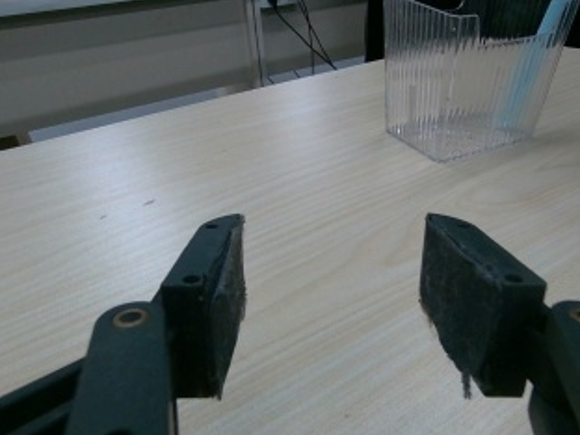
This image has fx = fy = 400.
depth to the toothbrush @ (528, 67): 28.3 centimeters
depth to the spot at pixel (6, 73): 120.4 centimeters
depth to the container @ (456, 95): 27.7 centimeters
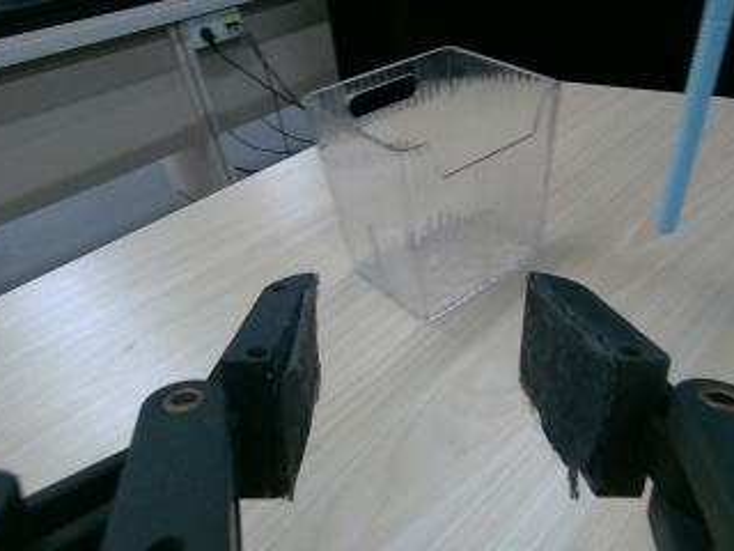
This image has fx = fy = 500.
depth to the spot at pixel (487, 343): 26.0 centimeters
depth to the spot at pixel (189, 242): 40.3 centimeters
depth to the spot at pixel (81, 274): 38.9 centimeters
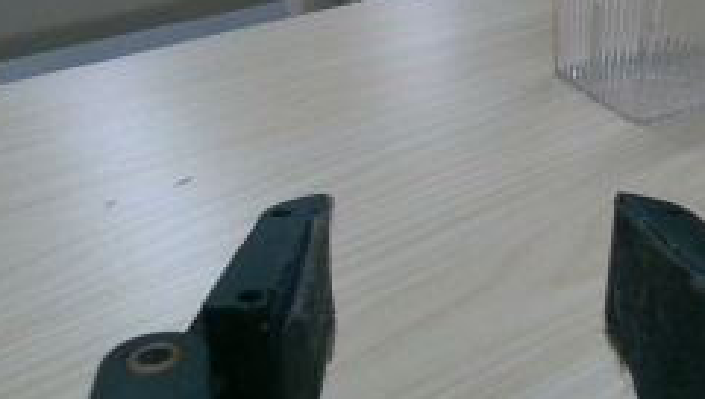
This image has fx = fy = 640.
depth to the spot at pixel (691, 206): 24.4 centimeters
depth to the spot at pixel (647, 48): 27.7 centimeters
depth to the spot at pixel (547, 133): 30.6 centimeters
